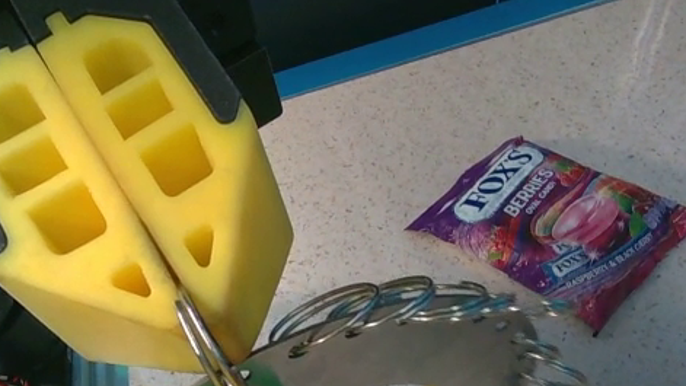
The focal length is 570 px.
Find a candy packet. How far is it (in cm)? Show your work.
Position in the image: (580, 233)
Opposite edges: (464, 173), (649, 273)
Span in pixels = √((649 - 464)² + (273 - 173)²) = 210 px
True span ≈ 16.0 cm
Depth = focal length · true span / span in pixels = 570 · 16.0 / 210 = 43.4 cm
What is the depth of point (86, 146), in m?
0.095
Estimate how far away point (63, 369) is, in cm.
45.8
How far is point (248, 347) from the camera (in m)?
0.095
